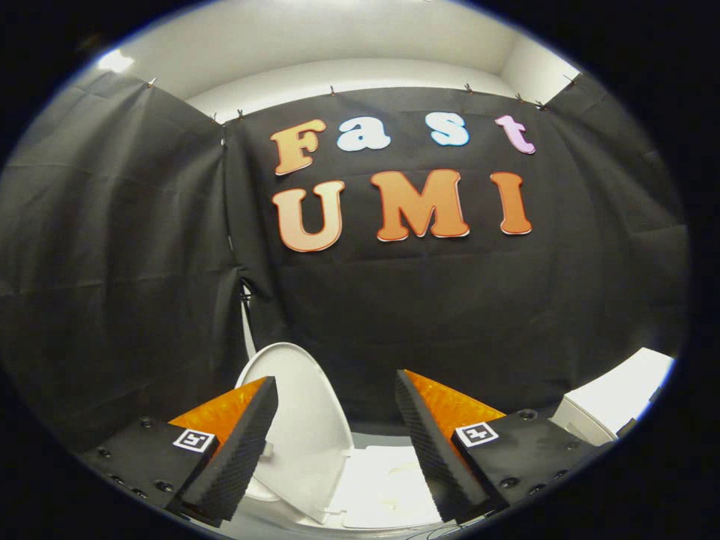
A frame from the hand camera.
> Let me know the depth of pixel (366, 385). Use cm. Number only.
112.6
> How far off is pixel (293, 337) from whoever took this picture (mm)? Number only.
1224
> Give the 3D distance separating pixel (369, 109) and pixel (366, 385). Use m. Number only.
1.710
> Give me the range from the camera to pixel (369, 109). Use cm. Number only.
109.8
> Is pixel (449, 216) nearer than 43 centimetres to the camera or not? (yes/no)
No
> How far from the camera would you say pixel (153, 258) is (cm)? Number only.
66.8
